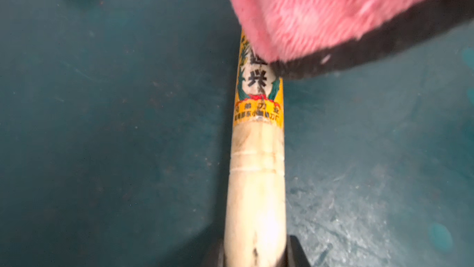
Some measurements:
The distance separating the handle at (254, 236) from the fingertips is 1in.
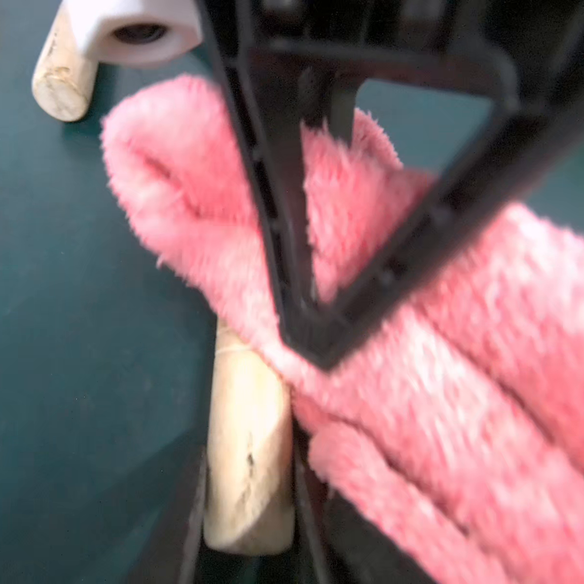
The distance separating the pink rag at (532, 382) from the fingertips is 3in.
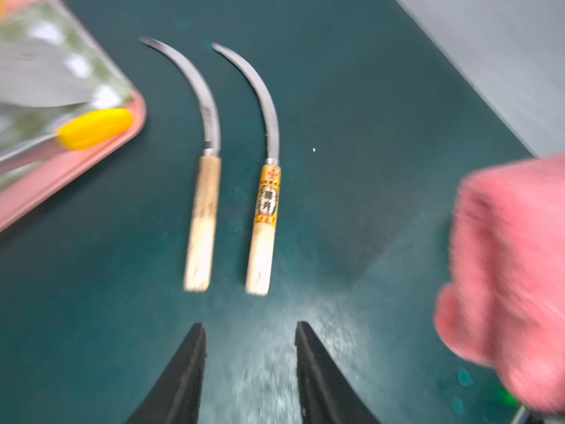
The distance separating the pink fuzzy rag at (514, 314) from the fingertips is 5in.
